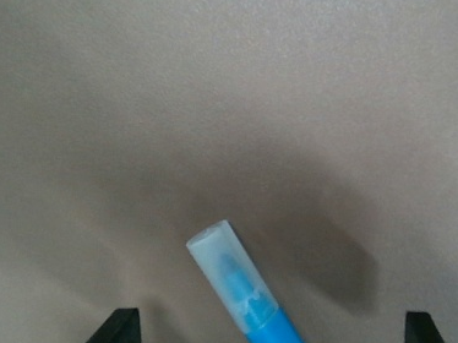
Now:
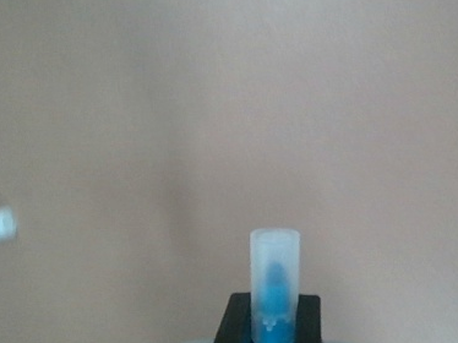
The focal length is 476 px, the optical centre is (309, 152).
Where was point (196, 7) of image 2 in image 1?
[415, 8]
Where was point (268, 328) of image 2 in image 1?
moved
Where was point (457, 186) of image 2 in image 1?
out of view
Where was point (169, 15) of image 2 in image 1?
[371, 39]
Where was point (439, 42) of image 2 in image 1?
out of view
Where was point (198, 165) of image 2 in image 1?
out of view
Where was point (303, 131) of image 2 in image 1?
out of view
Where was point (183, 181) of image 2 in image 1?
out of view
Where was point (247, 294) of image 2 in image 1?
on the gripper
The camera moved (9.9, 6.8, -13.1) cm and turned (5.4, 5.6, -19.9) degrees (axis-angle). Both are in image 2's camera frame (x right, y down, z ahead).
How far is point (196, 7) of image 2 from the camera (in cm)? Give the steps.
Same point in image 1: (415, 8)
Lens distortion: small
Corrected for the turn = (415, 8) rotated by (-5.4, -5.6, 19.9) degrees = (399, 92)
Disparity in x = 399 − 196 = 203 px
Pixels from centre = 399 − 309 = 90 px
Depth = (focal length × move right − pixels from centre × move ahead) / disparity = (476 × 9.9 − 90 × (-13.1)) / 203 = (4712.4 − (-1179)) / 203 = 5891.4 / 203 = 29.0 cm
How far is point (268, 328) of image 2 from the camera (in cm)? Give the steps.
Same point in image 1: it moved, so can't triangulate
Estimated depth ≈ 14.4 cm
